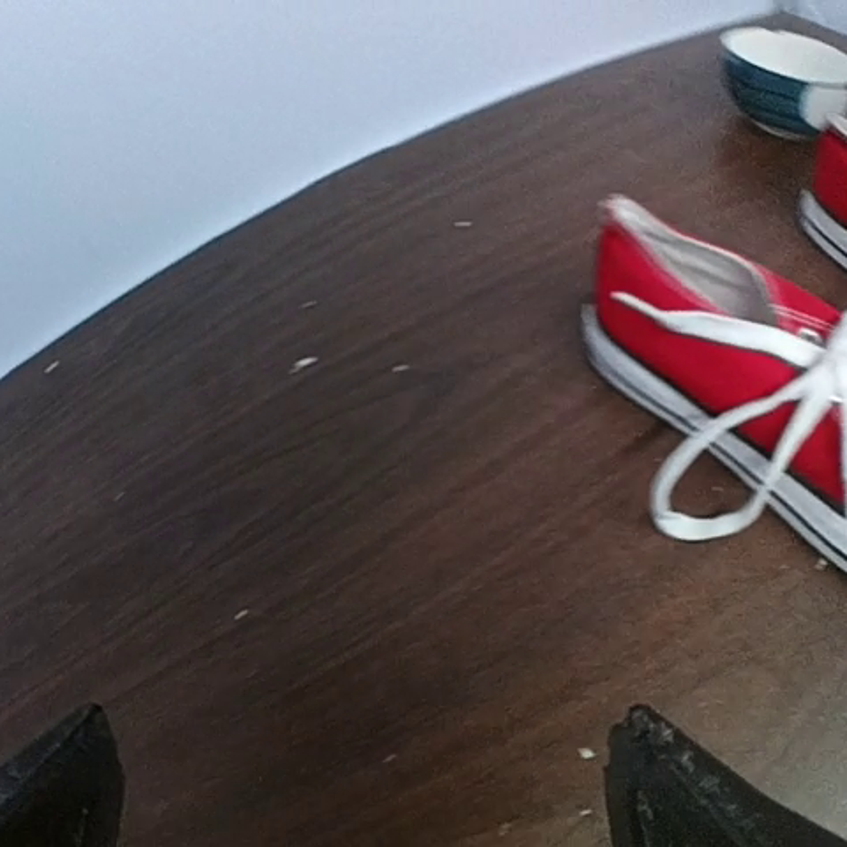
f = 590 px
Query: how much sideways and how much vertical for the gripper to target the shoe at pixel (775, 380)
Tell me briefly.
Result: It needs 0.151 m right and 0.033 m up.
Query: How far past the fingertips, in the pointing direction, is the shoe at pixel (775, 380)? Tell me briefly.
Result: About 0.112 m along the axis.
